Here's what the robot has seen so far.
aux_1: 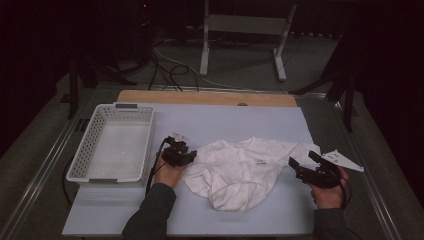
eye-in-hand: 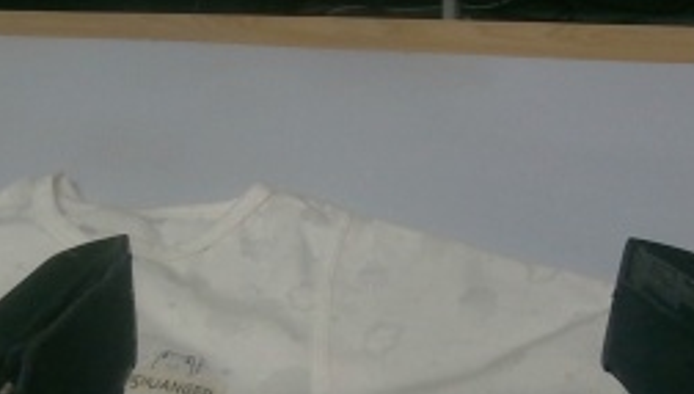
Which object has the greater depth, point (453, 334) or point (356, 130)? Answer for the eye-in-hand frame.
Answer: point (356, 130)
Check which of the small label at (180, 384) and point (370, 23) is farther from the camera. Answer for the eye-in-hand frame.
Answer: point (370, 23)
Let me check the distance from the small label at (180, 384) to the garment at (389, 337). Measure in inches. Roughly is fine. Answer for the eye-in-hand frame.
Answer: 3
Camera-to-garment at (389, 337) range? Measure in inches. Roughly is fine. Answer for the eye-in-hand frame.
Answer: 9
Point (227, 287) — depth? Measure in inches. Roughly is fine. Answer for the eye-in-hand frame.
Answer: 10
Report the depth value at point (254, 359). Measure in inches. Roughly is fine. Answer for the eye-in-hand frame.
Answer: 8
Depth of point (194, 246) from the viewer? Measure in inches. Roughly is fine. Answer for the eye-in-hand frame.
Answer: 10
